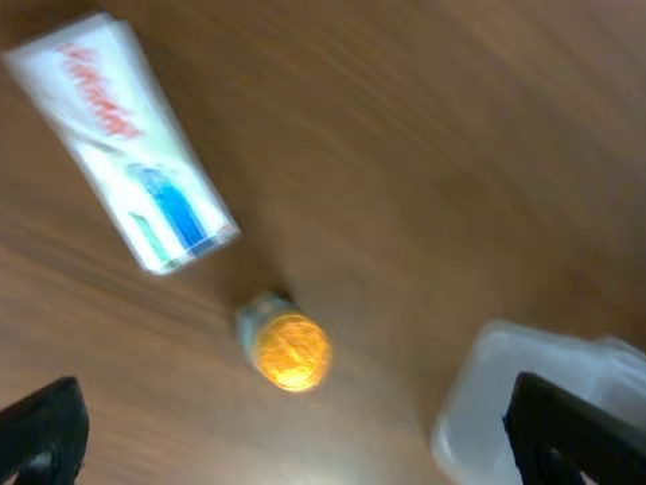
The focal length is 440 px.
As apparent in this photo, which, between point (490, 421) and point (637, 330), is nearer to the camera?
point (490, 421)

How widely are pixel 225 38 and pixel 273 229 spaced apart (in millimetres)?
118

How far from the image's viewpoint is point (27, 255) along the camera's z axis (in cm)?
22.6

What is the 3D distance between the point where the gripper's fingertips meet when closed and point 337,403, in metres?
0.220

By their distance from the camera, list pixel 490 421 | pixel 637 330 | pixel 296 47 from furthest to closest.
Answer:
pixel 637 330 → pixel 490 421 → pixel 296 47

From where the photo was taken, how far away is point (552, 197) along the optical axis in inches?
14.07

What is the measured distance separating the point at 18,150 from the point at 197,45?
0.375 feet

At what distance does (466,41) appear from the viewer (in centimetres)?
31.7

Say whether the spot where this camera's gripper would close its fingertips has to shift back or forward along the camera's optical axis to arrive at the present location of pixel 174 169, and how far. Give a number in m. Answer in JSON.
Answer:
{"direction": "forward", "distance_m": 0.128}

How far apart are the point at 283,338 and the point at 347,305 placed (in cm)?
8.4

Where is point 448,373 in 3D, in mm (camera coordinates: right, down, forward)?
(95, 100, 335)

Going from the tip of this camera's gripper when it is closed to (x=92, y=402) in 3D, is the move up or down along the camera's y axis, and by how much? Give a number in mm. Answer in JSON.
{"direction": "down", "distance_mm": 58}

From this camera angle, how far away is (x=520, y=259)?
350 millimetres

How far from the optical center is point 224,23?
0.843 feet

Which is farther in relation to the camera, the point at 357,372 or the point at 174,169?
the point at 357,372

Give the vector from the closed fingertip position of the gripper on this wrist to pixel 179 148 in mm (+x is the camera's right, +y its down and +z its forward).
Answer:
(-70, -83, 131)

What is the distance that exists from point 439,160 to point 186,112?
17.7cm

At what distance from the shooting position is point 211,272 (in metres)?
0.265

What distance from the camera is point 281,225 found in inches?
11.01

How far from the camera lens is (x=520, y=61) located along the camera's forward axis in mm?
335

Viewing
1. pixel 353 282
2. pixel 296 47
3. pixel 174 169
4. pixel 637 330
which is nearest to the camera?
pixel 174 169

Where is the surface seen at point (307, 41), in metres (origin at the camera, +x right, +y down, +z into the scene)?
(-0.010, -0.127, 0.276)

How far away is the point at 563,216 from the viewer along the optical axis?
14.26 inches

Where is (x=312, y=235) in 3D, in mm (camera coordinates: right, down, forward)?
(-7, -5, 288)

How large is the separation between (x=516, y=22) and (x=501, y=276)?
0.192m

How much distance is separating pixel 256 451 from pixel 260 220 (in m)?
0.150
